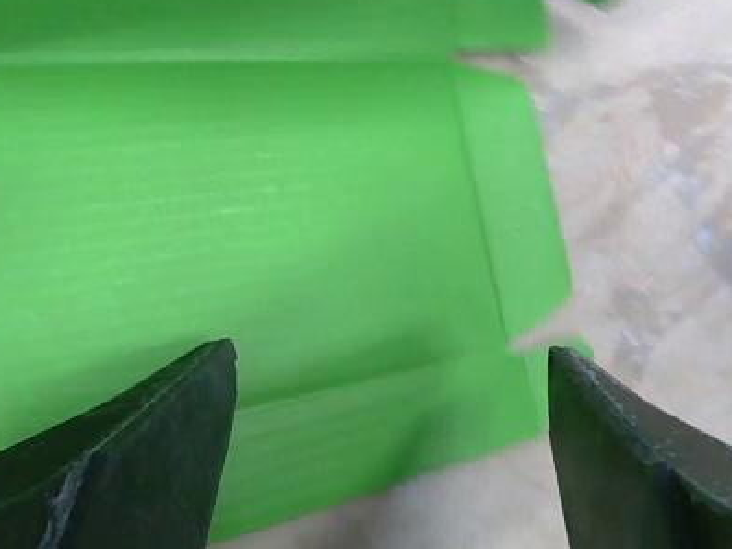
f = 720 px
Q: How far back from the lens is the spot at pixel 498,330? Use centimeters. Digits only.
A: 18.6
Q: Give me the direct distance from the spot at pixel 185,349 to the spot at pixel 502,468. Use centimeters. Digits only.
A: 8.4
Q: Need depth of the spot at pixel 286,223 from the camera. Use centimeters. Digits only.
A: 16.7
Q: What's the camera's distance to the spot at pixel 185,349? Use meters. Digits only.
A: 0.155
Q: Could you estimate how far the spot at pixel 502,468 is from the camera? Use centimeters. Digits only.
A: 18.1
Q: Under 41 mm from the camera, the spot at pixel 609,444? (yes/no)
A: no
